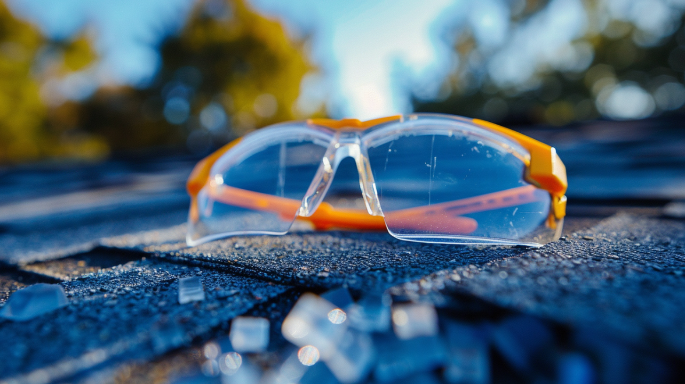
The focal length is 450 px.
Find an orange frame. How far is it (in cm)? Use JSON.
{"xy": [359, 220], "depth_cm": 17.8}
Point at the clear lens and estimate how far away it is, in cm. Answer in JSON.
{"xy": [456, 184], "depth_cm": 16.4}
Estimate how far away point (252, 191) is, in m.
0.196
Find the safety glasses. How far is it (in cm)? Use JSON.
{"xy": [390, 180], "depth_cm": 17.3}
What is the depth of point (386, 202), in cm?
17.2
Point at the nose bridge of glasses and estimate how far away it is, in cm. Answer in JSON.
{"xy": [330, 166], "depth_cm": 18.5}
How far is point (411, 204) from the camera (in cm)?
16.7
